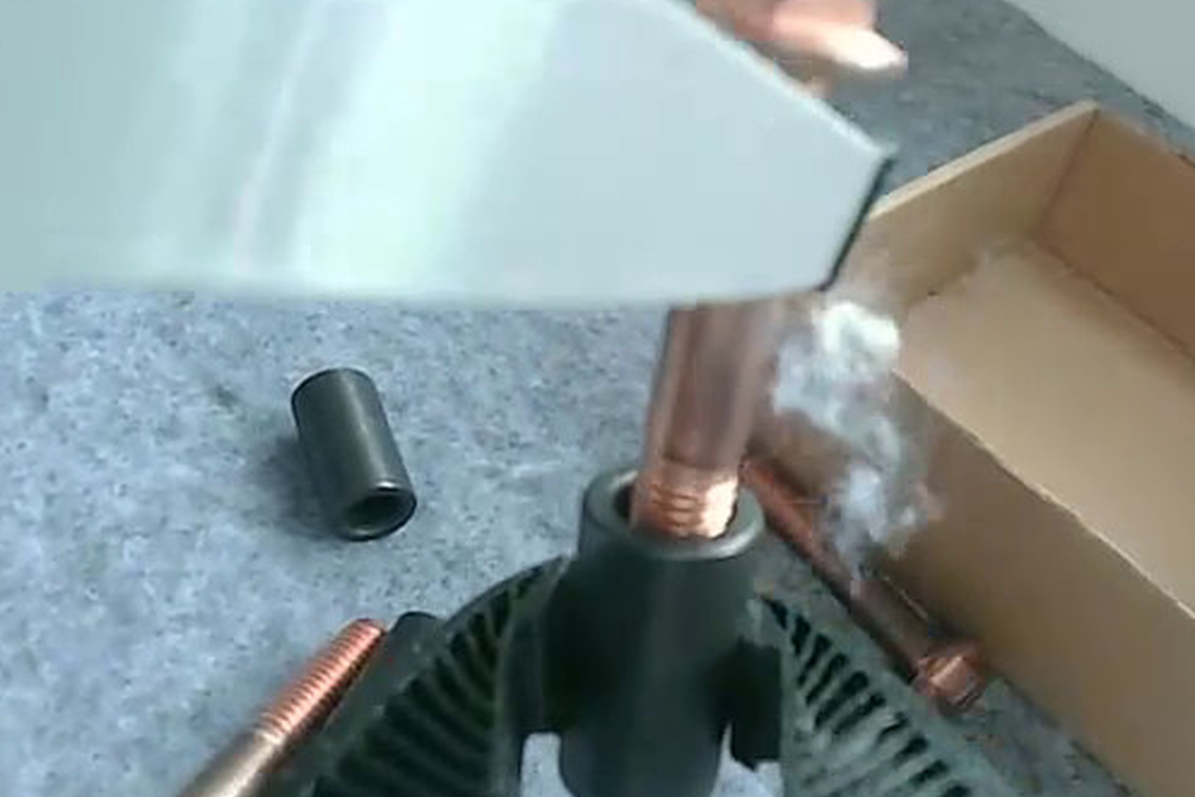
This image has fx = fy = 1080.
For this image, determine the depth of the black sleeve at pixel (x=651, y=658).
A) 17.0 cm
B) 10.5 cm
B)
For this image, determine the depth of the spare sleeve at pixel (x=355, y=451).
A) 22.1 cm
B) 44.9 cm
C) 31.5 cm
A)
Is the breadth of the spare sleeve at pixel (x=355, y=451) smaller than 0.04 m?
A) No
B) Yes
B)
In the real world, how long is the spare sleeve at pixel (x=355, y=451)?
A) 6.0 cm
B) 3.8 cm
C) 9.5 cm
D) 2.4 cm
B)
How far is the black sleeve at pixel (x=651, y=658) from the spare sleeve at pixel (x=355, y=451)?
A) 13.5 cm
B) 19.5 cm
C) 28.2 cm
A)
